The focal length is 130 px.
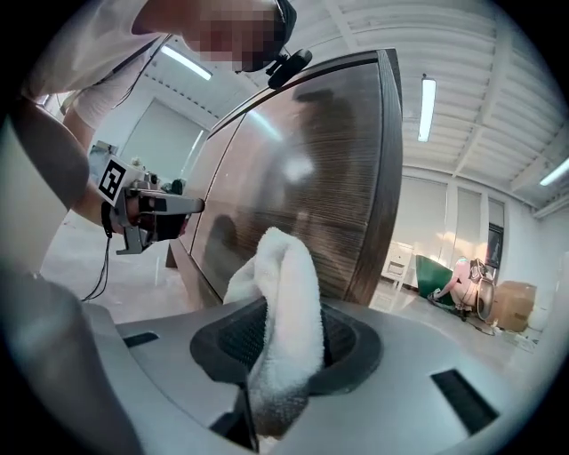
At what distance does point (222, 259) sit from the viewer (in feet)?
0.669

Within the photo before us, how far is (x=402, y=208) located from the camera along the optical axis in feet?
8.353

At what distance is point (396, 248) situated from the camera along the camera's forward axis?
6.662ft

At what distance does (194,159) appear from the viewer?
324.5cm

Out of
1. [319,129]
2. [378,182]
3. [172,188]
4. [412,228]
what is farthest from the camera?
[172,188]

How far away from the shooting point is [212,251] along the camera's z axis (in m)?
0.232

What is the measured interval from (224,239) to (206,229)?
92 mm

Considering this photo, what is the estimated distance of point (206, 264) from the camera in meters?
0.238

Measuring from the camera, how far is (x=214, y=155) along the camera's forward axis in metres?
0.373

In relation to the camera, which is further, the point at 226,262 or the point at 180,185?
the point at 180,185

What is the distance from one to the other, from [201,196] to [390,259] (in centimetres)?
278.9

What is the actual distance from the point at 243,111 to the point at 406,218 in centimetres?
354.4

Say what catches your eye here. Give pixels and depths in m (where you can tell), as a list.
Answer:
- door (302, 179): 0.137 m
- cloth (280, 303)

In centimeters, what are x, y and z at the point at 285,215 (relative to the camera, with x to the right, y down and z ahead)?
(-0.3, -1.4, 14.2)

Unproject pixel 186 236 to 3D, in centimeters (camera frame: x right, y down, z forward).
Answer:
(-31.6, 2.6, 35.8)

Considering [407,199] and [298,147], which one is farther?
[407,199]

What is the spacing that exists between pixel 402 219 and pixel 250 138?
11.530ft

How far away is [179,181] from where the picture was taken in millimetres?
3032
